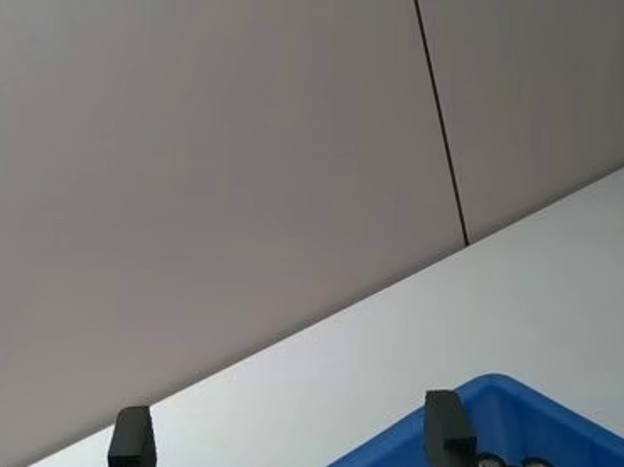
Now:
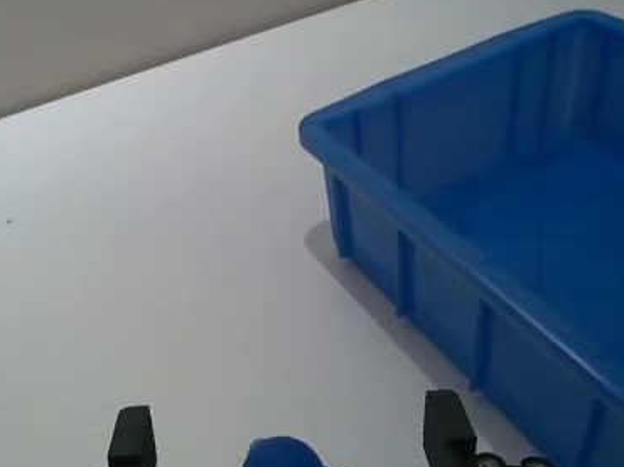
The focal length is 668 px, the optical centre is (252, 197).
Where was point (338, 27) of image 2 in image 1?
[304, 353]
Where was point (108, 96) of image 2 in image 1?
[89, 452]
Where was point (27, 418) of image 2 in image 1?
out of view
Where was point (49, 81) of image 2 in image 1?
[36, 438]
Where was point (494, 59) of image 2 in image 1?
[412, 443]
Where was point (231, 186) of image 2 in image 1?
out of view
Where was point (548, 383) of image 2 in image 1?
out of view
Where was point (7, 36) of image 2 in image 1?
out of view
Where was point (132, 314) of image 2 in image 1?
out of view
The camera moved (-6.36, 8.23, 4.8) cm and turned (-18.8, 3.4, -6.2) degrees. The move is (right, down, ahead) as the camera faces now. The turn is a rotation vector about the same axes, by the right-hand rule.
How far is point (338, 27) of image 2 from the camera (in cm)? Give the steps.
Match in image 1: (304, 353)
Lens distortion: small
Without the rotation = (304, 353) rotated by (18.8, -3.4, 6.2) degrees = (258, 134)
Parallax in y = 134 − 27 = 107 px
Pixels from centre = 134 − 197 = -63 px
Depth = (focal length × move down − pixels from centre × move ahead) / parallax = (668 × 8.23 − (-63) × 4.8) / 107 = (5497.64 − (-302.4)) / 107 = 5800.04 / 107 = 54.2 cm
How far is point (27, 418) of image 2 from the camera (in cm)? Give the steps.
Match in image 1: out of view, so can't triangulate
Depth ≈ 26.5 cm
